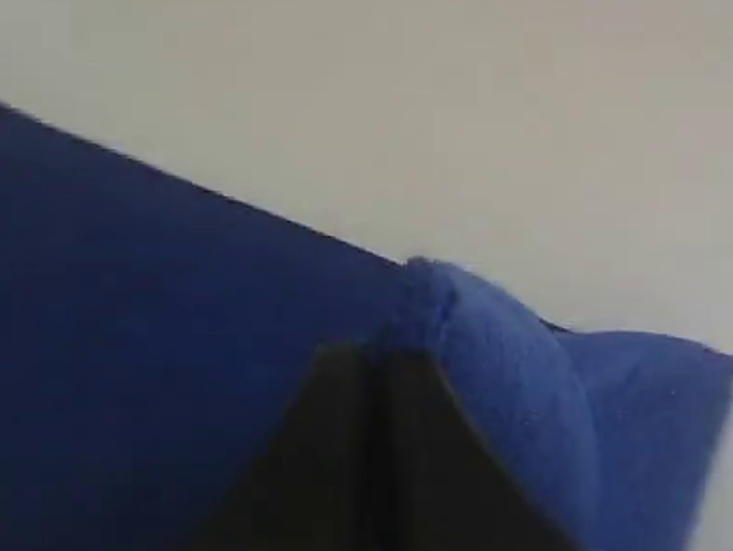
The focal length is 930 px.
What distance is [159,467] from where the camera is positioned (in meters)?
0.355

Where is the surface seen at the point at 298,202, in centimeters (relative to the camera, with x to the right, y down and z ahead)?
(-2.9, -3.1, 39.0)

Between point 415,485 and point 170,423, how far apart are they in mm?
286

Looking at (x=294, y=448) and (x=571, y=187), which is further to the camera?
(x=571, y=187)

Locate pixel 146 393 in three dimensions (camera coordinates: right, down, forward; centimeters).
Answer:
(-8.4, 4.4, 36.2)

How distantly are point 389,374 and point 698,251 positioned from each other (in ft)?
1.049

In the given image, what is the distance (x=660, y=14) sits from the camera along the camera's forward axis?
43.0 centimetres

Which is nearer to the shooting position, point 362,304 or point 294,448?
point 294,448

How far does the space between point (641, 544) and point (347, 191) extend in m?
0.176

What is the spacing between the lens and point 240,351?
1.209 ft

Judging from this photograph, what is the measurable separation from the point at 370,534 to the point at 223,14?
1.136ft

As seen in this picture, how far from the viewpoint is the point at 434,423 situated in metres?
0.097

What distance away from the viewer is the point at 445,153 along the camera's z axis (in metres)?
0.402

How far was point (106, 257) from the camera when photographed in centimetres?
37.6

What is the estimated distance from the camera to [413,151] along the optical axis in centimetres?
40.1

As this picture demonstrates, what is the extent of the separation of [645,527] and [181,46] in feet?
0.900

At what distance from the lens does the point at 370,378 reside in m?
0.107

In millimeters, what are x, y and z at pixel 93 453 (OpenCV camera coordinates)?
(-101, 65, 355)

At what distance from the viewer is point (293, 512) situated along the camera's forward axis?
81mm

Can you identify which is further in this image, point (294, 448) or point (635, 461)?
point (635, 461)
